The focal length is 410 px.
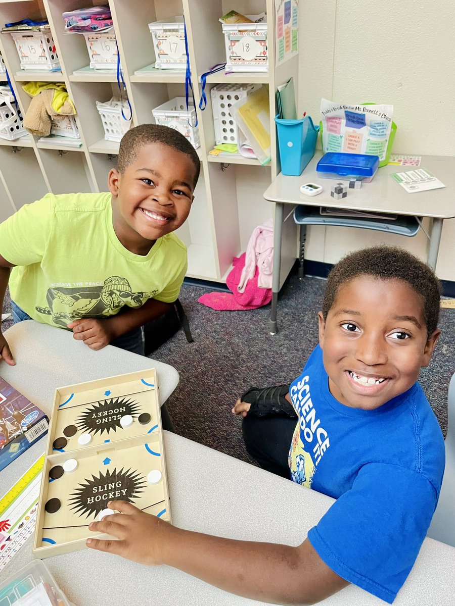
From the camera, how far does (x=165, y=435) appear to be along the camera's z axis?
828mm

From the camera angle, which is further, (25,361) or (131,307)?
(131,307)

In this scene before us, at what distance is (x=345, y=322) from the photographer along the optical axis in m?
0.72

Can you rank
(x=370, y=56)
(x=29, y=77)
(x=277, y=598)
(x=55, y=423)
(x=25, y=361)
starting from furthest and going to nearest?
(x=29, y=77) > (x=370, y=56) > (x=25, y=361) > (x=55, y=423) > (x=277, y=598)

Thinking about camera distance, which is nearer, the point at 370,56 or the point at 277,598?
the point at 277,598

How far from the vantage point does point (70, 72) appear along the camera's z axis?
6.85ft

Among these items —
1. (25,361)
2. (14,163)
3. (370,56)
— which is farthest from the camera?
(14,163)

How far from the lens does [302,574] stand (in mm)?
583

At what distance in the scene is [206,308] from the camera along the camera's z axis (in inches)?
93.5

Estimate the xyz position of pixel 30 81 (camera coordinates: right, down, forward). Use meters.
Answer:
(-1.06, -1.19, 2.21)

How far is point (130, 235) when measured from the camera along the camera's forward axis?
118 centimetres

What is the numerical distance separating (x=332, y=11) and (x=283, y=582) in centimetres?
207

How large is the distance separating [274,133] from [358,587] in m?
1.71

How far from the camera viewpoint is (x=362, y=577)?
56cm

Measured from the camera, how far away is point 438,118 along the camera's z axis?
6.07ft

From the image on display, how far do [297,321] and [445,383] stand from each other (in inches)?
29.6

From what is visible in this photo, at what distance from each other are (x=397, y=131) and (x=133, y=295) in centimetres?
151

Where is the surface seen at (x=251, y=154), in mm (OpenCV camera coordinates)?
(115, -711, 1984)

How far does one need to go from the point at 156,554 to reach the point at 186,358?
143cm

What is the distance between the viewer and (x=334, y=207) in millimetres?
1725

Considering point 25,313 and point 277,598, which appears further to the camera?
point 25,313

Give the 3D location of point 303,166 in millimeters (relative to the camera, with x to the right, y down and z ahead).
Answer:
(350, -633, 1917)

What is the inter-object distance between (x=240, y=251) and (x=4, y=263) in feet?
5.50
